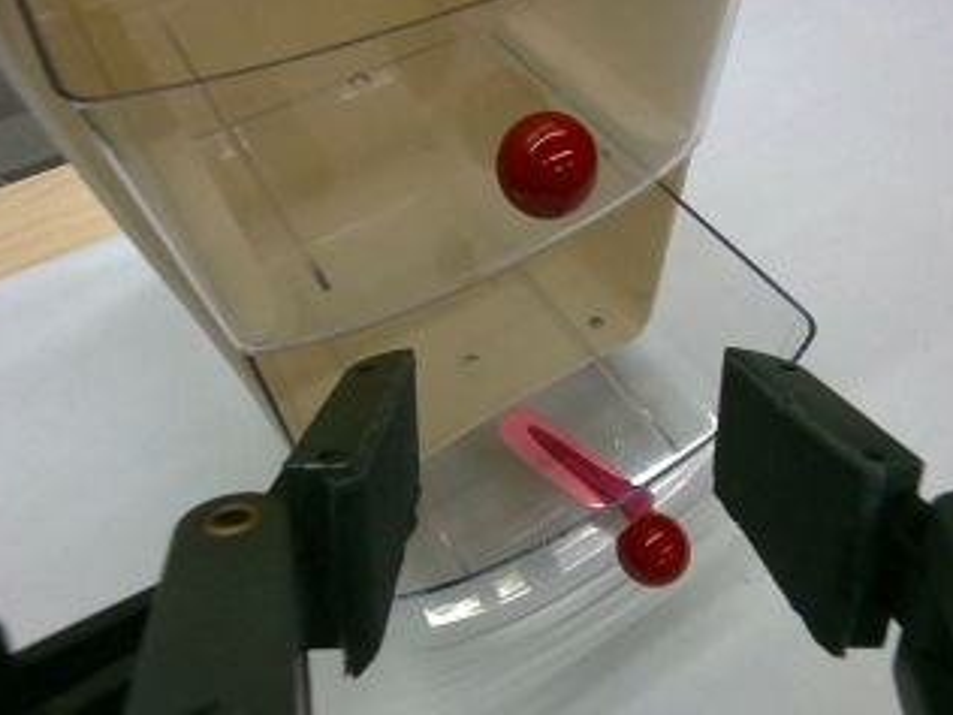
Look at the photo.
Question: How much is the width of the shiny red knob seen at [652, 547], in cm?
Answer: Roughly 1.7 centimeters

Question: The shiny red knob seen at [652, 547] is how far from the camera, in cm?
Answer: Roughly 15.2 centimeters

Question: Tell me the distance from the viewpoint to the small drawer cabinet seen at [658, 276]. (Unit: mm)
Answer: Roughly 216 millimeters

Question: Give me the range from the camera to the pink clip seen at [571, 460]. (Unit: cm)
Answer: Roughly 23.1 centimeters

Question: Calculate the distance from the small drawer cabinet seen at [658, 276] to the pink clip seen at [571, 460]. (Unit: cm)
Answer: Roughly 7.1 centimeters

